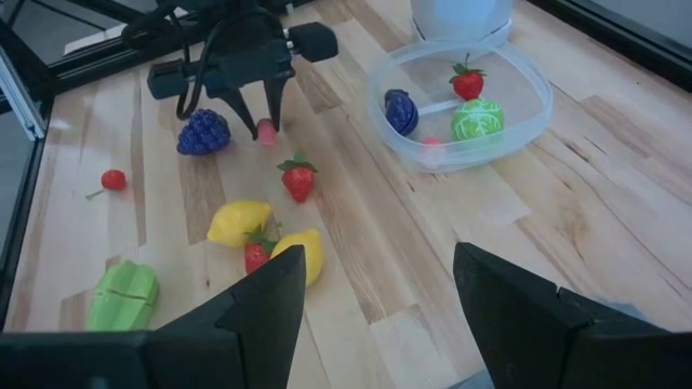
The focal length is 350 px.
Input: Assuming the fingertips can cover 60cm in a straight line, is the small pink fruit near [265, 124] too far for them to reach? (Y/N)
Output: N
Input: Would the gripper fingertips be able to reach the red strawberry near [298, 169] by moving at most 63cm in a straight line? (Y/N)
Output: Y
